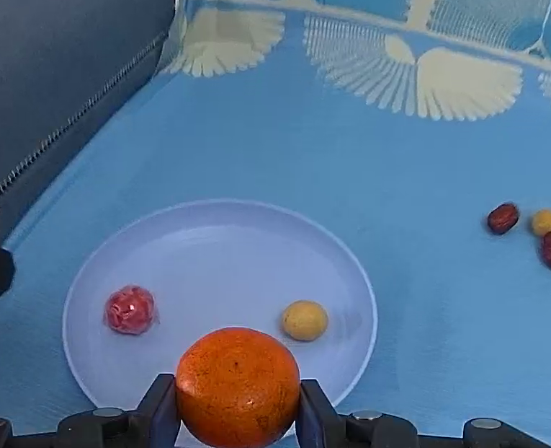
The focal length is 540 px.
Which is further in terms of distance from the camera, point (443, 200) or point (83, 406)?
point (443, 200)

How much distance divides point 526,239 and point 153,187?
32.1 centimetres

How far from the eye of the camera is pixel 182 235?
39.8 centimetres

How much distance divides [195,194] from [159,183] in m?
0.035

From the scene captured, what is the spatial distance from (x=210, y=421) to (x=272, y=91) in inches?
19.61

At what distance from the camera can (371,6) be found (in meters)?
0.632

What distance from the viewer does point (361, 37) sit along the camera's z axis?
0.642m

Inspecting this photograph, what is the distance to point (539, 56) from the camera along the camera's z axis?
60.3 cm

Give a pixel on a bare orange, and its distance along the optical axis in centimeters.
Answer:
(238, 397), 12.6 centimeters

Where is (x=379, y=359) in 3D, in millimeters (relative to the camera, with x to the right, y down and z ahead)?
(68, 86, 335)

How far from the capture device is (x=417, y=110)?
0.557m

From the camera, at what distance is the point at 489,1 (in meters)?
0.587

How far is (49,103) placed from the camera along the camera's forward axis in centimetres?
44.3

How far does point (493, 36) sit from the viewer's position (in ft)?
1.996

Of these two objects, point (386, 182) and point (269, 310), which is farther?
point (386, 182)

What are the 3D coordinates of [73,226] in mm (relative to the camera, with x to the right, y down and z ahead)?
(-161, 1, 411)

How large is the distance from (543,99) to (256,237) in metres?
0.412
